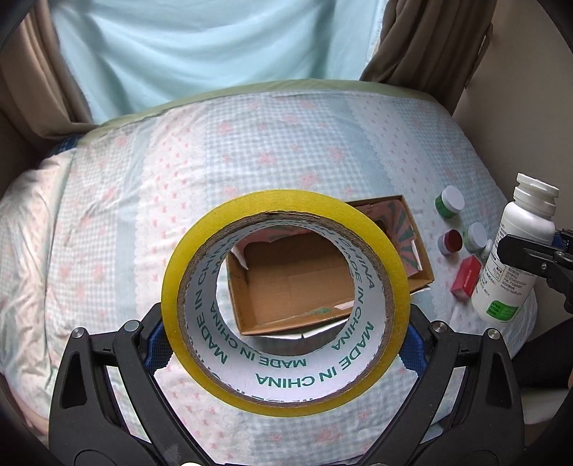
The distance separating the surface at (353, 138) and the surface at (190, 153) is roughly 42.2 cm.
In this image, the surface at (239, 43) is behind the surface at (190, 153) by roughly 14.0 cm.
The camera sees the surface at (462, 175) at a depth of 51.6 cm.
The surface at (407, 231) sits 35.6 cm from the camera.
